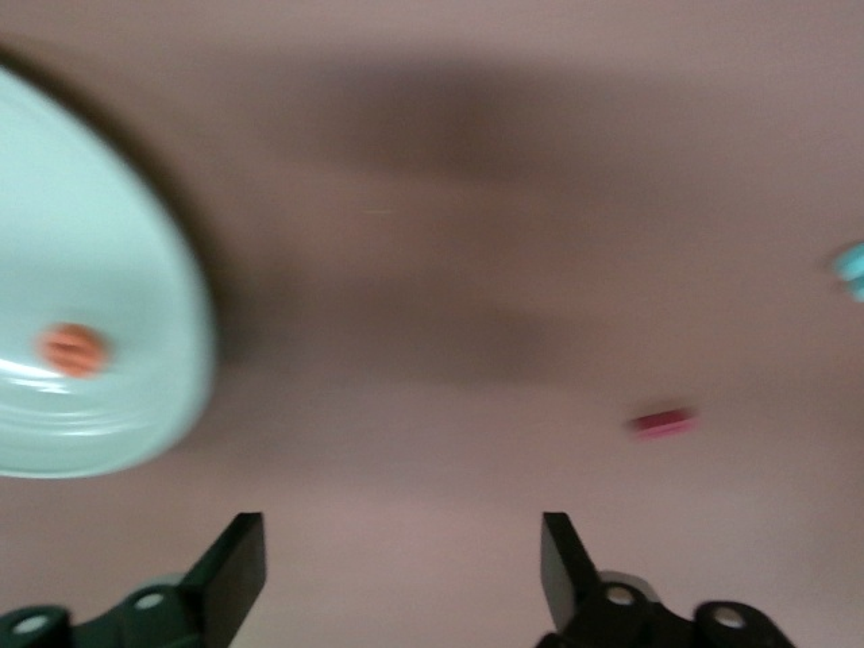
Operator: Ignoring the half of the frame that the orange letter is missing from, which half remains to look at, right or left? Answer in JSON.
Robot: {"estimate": "left"}
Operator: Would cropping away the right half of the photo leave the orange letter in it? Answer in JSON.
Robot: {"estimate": "yes"}
